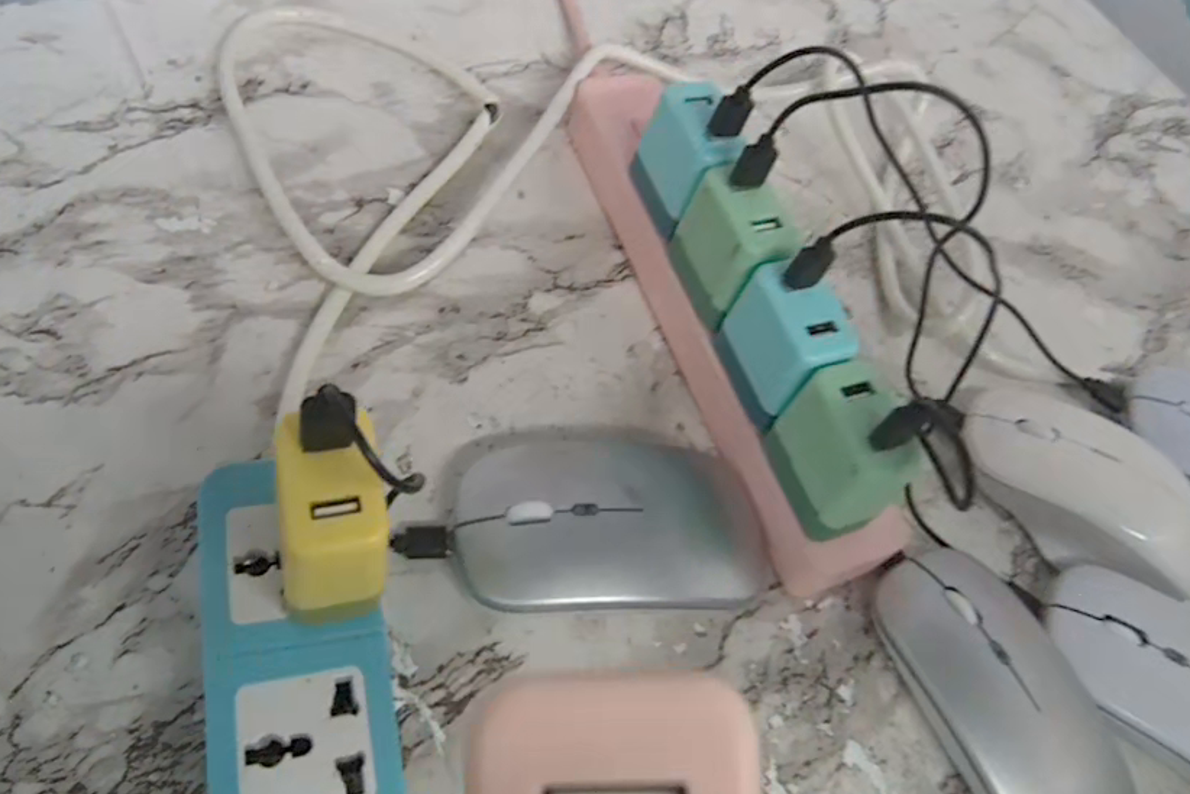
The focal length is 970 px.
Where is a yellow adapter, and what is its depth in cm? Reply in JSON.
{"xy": [329, 484], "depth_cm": 25.2}
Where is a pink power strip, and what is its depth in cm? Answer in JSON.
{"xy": [618, 99], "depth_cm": 43.7}
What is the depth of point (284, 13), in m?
0.44
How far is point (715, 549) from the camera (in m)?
0.35
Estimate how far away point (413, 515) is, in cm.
33.5
